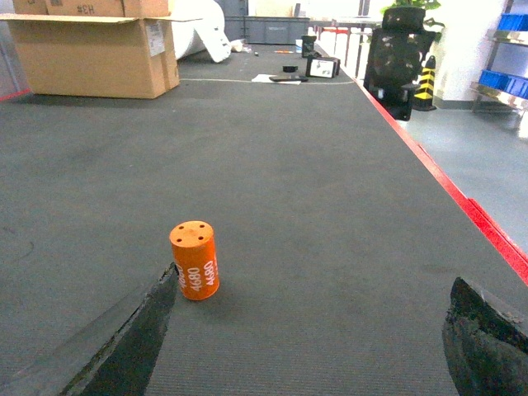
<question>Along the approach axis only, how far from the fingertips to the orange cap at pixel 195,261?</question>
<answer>Roughly 19.2 cm ahead of the tips.</answer>
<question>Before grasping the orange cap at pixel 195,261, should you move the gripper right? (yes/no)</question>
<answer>No</answer>
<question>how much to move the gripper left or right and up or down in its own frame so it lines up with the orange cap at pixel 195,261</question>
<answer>It's 8.9 cm to the left and 15.3 cm down in the gripper's frame.</answer>
